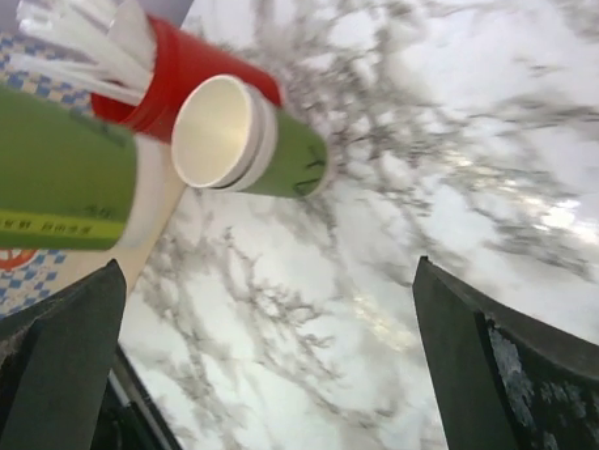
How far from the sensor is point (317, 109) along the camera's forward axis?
49.4 cm

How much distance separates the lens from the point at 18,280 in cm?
54.5

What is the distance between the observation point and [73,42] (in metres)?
0.440

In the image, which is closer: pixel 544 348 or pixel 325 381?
pixel 544 348

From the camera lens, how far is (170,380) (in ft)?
1.886

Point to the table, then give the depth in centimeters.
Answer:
[270, 267], 50.5 centimeters

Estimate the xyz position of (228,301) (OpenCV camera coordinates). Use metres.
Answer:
(-0.074, 0.079, 0.535)

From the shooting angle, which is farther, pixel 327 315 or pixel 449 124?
pixel 327 315

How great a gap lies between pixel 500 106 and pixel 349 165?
135 mm

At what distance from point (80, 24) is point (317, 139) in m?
0.227

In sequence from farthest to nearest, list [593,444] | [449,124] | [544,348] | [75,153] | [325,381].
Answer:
[325,381]
[449,124]
[75,153]
[544,348]
[593,444]

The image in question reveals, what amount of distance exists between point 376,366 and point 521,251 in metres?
0.146

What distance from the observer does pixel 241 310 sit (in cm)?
52.2

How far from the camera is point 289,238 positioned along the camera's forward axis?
1.622 ft

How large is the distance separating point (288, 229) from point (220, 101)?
0.149 meters

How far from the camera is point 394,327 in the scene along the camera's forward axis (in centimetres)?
41.5

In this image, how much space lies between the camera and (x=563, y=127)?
1.164 feet

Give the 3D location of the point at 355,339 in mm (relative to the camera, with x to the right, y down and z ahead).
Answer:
(46, 96, 436)
